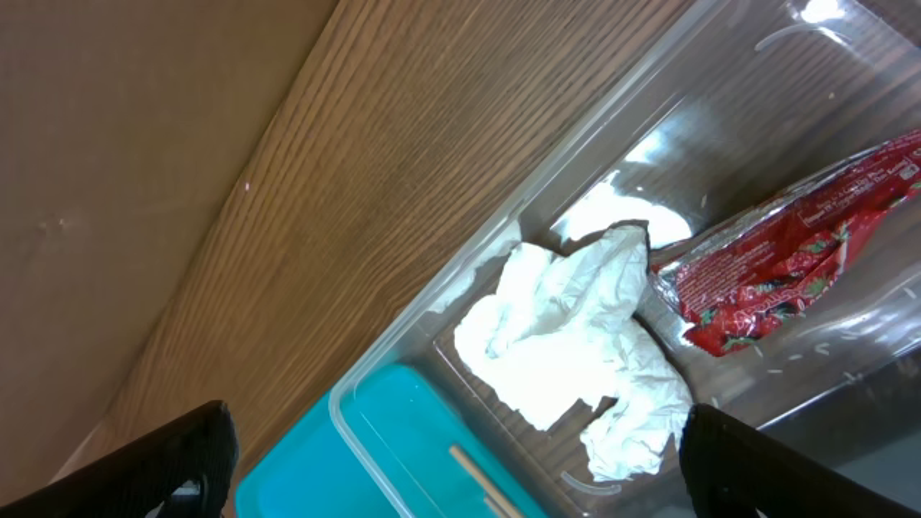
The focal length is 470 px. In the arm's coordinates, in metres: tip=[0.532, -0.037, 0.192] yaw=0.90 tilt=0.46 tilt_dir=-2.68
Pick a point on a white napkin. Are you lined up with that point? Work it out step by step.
White napkin: at (551, 343)
Where the gripper would land: (592, 250)
Error right in the image ~ -0.016 m
Error up in the image ~ -0.052 m
Image right, in the arm's axes = (cos(yaw), sin(yaw)) = (cos(0.90), sin(0.90)) = (0.622, 0.783)
Image up, in the arm's axes = (-sin(yaw), cos(yaw)) = (-0.783, 0.622)
Move = error right * image right + error up * image up = -0.016 * (0.622, 0.783) + (-0.052) * (-0.783, 0.622) = (0.031, -0.045) m
New position = tip + move = (0.532, -0.037) + (0.031, -0.045) = (0.563, -0.082) m
Length of the move = sqrt(0.031**2 + (-0.045)**2) = 0.055 m
Lined up (within 0.02 m)? 0.055 >= 0.02, so no
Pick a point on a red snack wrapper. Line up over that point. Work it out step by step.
Red snack wrapper: at (763, 265)
Where the gripper would land: (592, 250)
Error right in the image ~ 0.078 m
Error up in the image ~ 0.003 m
Image right, in the arm's axes = (cos(yaw), sin(yaw)) = (cos(0.90), sin(0.90)) = (0.622, 0.783)
Image up, in the arm's axes = (-sin(yaw), cos(yaw)) = (-0.783, 0.622)
Move = error right * image right + error up * image up = 0.078 * (0.622, 0.783) + 0.003 * (-0.783, 0.622) = (0.046, 0.063) m
New position = tip + move = (0.532, -0.037) + (0.046, 0.063) = (0.578, 0.026) m
Length of the move = sqrt(0.046**2 + 0.063**2) = 0.078 m
Already lined up (within 0.02 m)? 0.078 >= 0.02, so no
